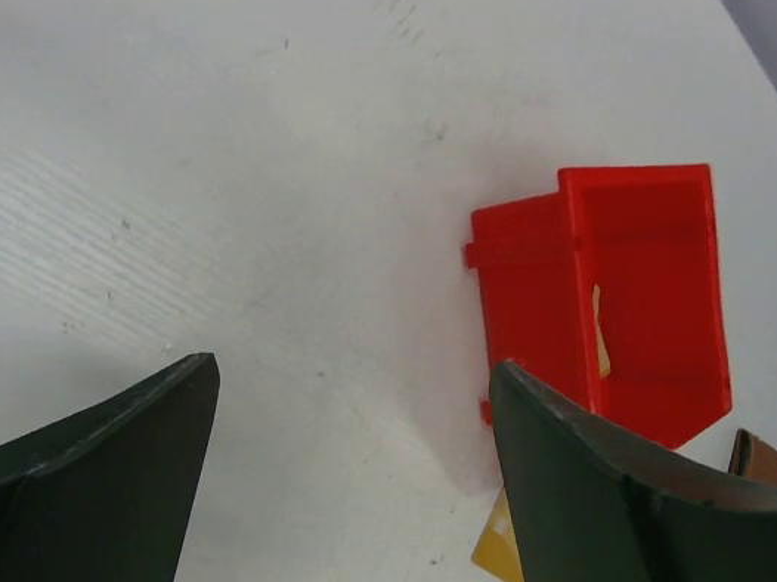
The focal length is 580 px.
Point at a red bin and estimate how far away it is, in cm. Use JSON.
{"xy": [621, 231], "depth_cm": 35.8}
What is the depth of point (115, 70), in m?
0.236
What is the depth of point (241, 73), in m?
0.263
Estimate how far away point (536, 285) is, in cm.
28.7
